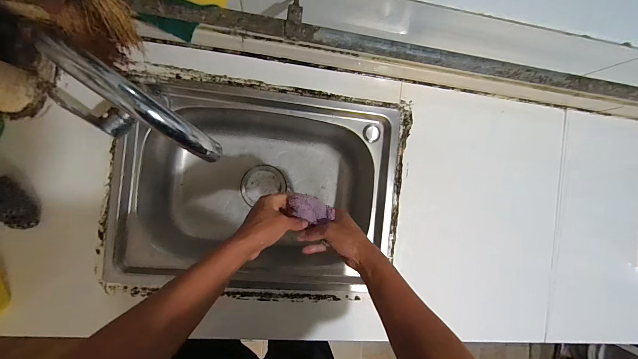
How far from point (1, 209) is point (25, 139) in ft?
0.392

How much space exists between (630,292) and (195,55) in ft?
6.051

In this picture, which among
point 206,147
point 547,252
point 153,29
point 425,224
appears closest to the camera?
point 206,147

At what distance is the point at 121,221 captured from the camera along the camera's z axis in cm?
54.2

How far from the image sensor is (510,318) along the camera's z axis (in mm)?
758

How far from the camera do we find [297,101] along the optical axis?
1.933 ft

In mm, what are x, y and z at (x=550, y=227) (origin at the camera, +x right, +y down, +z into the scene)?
(529, 110, 694)

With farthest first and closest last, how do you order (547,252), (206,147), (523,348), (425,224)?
1. (523,348)
2. (425,224)
3. (547,252)
4. (206,147)

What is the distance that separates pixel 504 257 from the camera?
2.534ft

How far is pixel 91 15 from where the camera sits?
0.338m

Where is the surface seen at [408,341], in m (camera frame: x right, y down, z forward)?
(0.112, 0.203, 0.381)

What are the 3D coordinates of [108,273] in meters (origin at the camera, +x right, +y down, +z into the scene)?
(-0.369, 0.165, 0.532)

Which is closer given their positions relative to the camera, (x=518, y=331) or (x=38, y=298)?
(x=38, y=298)

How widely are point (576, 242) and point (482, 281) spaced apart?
99.5 centimetres

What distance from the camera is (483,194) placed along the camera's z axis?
2.609 ft

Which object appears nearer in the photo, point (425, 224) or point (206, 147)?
point (206, 147)

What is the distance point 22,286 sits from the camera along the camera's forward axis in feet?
1.672

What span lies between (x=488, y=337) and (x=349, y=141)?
2.040ft

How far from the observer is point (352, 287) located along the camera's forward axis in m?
0.617

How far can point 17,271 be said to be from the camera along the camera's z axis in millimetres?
509

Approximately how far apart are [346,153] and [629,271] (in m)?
1.400

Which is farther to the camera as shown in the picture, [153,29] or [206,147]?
[153,29]

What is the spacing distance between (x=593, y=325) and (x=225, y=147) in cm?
182.0
